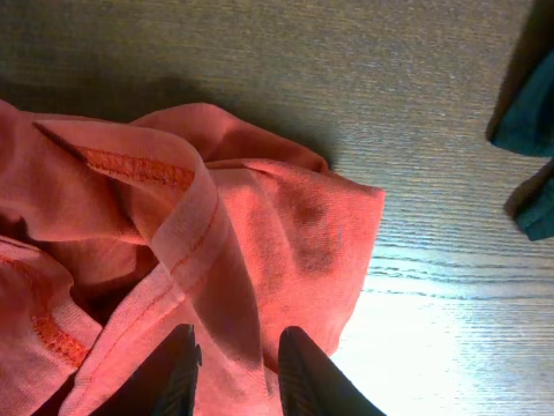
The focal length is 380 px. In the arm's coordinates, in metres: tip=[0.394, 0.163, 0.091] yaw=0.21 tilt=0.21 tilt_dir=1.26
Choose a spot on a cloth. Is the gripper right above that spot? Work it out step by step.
Cloth: at (76, 232)
Spot straight below the gripper: (216, 228)
Offset right in the image ≈ -0.045 m
Offset up in the image ≈ 0.022 m
Image right, in the arm's axes = (cos(yaw), sin(yaw)) = (cos(0.21), sin(0.21)) = (0.978, 0.208)
Image up, in the arm's axes = (-sin(yaw), cos(yaw)) = (-0.208, 0.978)
Move = offset right × image right + offset up × image up = -0.045 × (0.978, 0.208) + 0.022 × (-0.208, 0.978) = (-0.049, 0.012) m
Goal = tip + move = (0.394, 0.163) + (-0.049, 0.012) = (0.345, 0.175) m
Length of the move = √((-0.049)² + 0.012²) = 0.050 m
Lined up (within 0.02 m)? 0.050 ≥ 0.02, so no
